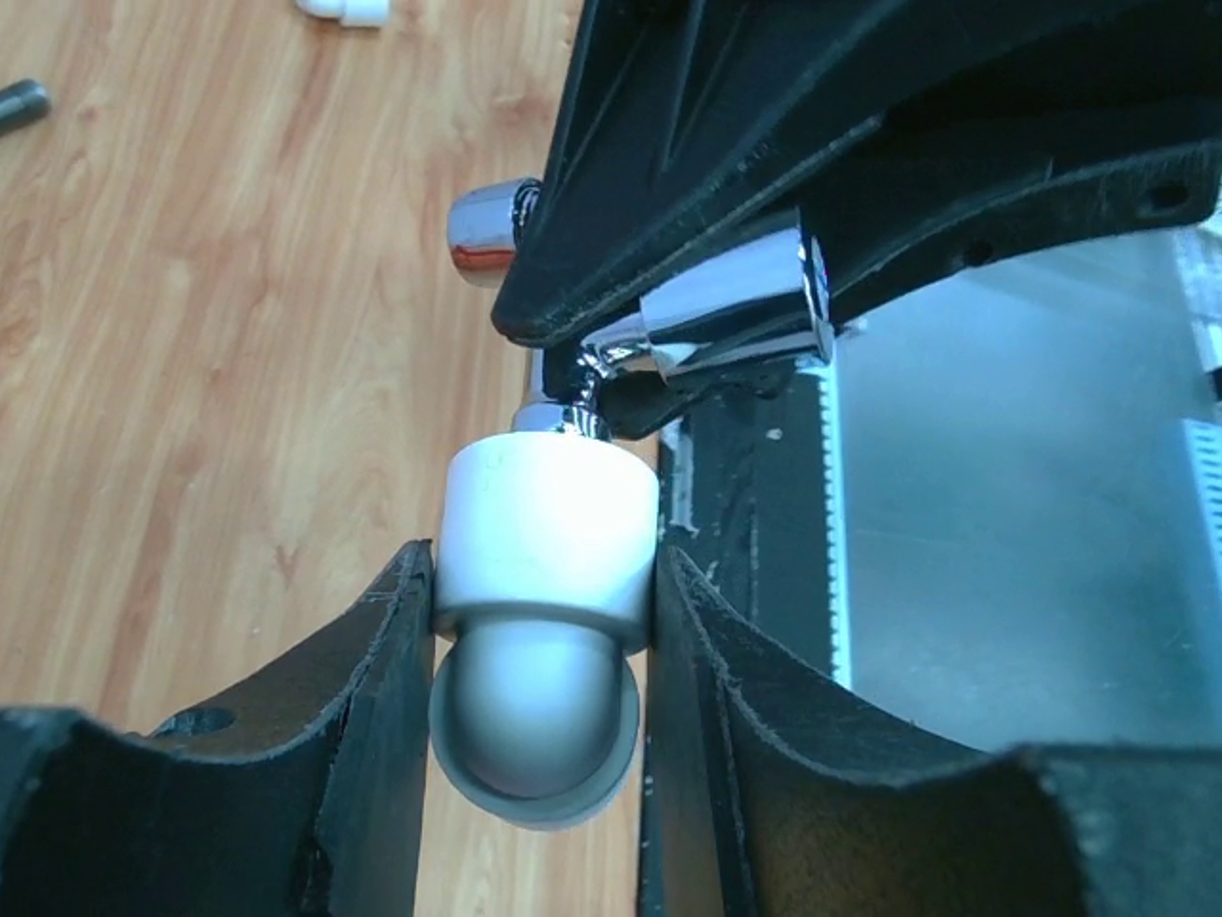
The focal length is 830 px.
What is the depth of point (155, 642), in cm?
39.4
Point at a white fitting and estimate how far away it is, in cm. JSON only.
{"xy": [547, 539], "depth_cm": 12.5}
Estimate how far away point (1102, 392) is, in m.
0.663
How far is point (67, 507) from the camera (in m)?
0.403
